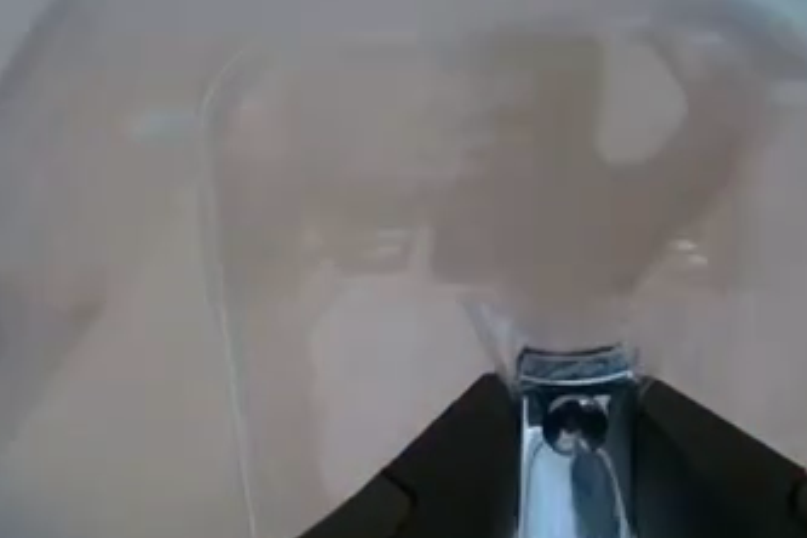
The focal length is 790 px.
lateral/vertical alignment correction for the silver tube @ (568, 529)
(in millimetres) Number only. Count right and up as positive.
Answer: [-1, -13]
